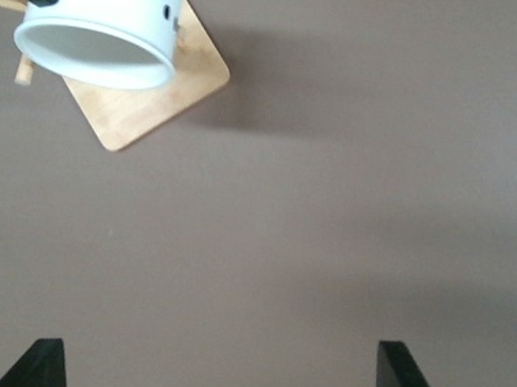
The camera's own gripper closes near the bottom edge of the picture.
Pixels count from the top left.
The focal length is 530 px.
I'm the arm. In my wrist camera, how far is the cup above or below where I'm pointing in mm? up by 128
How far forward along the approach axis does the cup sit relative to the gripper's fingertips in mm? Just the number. 130
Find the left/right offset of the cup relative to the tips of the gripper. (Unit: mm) left by 72
